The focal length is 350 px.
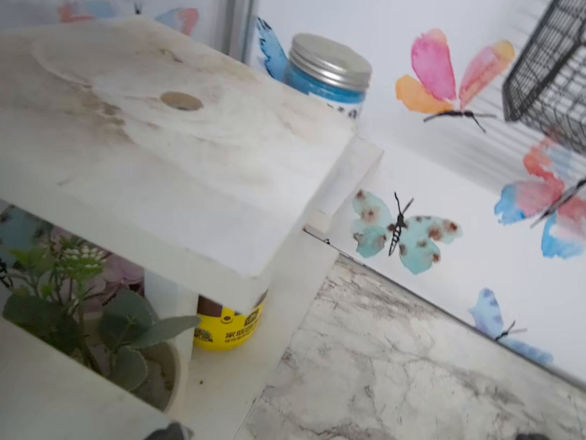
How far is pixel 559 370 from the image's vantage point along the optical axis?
42.3cm

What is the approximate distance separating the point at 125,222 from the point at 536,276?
458mm

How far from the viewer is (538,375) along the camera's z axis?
403 millimetres

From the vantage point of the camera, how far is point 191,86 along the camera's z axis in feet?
0.629

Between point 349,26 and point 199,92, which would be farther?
point 349,26

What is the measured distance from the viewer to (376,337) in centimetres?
39.2

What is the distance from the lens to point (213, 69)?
21.4 cm

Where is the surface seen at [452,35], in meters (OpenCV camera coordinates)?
(0.162, -0.172, 0.347)

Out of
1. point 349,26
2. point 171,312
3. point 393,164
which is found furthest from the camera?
point 393,164

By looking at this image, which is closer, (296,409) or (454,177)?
(296,409)

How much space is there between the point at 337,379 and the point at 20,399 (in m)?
0.265

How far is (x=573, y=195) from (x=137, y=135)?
422mm

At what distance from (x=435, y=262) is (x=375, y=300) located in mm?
99

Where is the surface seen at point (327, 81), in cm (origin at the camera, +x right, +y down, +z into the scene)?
(2.6, -8.9, 25.2)

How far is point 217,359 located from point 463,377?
0.275 m

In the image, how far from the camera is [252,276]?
108mm

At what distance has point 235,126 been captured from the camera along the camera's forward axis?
0.173m

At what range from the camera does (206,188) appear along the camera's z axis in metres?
0.134

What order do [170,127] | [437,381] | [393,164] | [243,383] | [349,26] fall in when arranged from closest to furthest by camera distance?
[170,127], [243,383], [437,381], [349,26], [393,164]

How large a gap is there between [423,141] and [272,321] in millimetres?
255

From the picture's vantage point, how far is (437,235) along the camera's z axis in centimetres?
43.9

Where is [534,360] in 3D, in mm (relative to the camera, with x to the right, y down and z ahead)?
(335, 182, 433)
